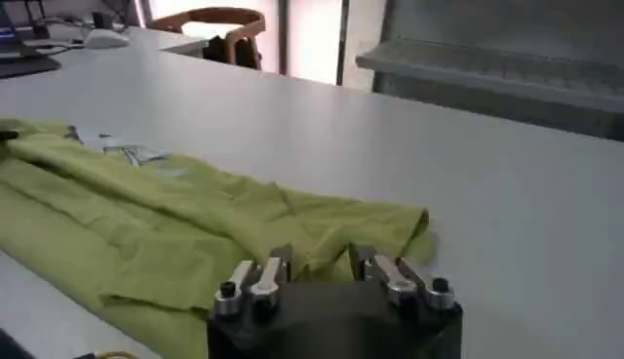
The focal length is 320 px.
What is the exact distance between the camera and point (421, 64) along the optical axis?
1.06 metres

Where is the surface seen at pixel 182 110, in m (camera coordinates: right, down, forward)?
(-0.216, -0.121, 0.522)

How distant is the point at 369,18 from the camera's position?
1.51 metres

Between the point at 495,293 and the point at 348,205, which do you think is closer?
the point at 495,293

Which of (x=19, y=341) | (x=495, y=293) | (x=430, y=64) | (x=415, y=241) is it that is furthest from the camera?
(x=430, y=64)

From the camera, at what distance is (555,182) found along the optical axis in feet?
1.25

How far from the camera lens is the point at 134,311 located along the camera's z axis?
218 millimetres

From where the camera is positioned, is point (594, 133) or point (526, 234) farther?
point (594, 133)

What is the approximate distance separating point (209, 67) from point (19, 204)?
1.661ft

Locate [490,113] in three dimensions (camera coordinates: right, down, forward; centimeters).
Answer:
(72.5, -29.8, 133.0)

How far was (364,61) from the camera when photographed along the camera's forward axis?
1128 millimetres

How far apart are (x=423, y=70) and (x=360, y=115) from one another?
633 mm

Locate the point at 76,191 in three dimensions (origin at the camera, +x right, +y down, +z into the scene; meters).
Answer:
(-0.242, 0.006, 0.323)

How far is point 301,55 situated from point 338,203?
1.77 meters

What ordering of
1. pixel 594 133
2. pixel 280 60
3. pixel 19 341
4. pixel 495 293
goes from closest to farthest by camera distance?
pixel 19 341
pixel 495 293
pixel 594 133
pixel 280 60

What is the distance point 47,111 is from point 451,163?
0.61 m

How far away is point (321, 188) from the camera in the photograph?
353mm

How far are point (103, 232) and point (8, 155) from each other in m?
0.21

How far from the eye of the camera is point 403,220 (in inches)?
11.74

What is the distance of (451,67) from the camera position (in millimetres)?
1046

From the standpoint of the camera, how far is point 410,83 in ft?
4.66

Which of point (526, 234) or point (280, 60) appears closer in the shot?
point (526, 234)

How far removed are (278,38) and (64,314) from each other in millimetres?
1962
